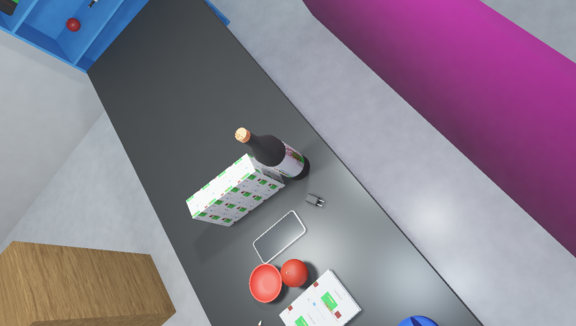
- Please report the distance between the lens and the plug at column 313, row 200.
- Estimated at 111.8 centimeters.
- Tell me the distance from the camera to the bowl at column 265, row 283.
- It's roughly 113.2 centimeters from the lens.
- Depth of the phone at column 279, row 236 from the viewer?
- 114.6 centimeters or so.
